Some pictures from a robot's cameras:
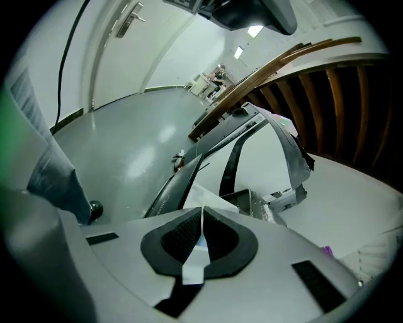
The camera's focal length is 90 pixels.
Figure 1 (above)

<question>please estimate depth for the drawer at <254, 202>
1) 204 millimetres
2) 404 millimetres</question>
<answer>1</answer>
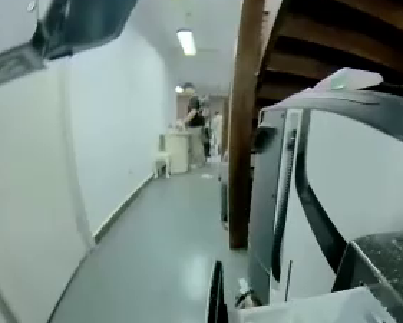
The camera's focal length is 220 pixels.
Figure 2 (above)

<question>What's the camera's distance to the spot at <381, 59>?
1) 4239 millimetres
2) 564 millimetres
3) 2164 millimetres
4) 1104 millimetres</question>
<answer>4</answer>
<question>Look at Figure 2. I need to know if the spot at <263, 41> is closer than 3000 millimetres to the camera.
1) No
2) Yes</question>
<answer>2</answer>
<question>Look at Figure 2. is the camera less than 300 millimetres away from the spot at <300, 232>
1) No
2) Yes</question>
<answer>1</answer>
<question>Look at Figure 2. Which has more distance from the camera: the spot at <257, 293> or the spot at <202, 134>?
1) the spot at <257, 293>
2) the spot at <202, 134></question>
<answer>2</answer>
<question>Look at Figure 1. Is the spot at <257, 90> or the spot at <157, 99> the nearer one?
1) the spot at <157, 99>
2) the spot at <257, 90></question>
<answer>2</answer>
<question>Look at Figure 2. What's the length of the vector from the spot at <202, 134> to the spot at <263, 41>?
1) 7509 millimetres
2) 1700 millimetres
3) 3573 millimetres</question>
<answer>3</answer>
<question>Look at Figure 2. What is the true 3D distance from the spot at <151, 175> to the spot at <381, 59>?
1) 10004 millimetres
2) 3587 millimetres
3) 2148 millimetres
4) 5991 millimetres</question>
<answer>2</answer>
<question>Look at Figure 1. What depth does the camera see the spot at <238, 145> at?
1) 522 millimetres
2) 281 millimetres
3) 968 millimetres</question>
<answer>1</answer>
